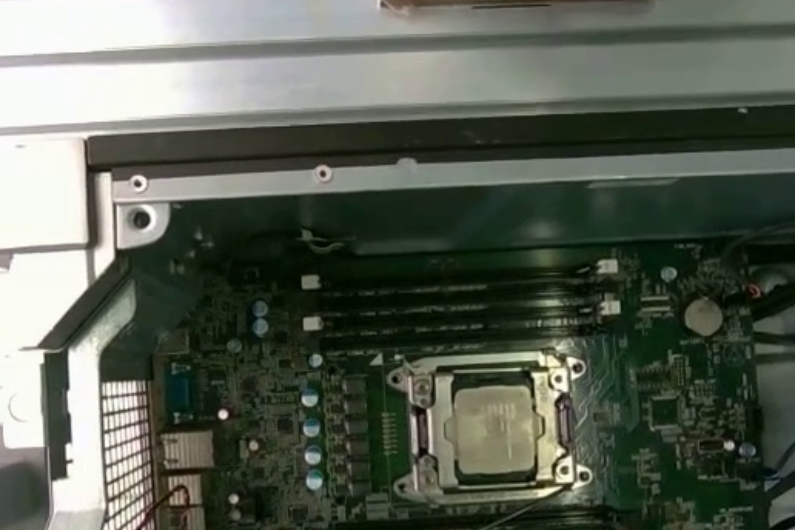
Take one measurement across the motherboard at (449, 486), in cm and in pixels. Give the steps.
Physical span ≈ 29.7 cm
Opposite edges: (169, 496), (759, 477)
Apparent span = √((759 − 169)² + (496 − 477)²) = 590 px
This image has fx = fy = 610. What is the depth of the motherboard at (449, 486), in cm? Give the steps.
Distance = focal length × physical span / apparent span = 610 × 29.7 / 590 = 30.7 cm
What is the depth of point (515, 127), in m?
0.165
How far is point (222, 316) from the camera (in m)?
0.313
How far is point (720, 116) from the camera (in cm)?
16.6
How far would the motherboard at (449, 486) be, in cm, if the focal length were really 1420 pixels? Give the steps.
Distance = focal length × physical span / apparent span = 1420 × 29.7 / 590 = 71.5 cm
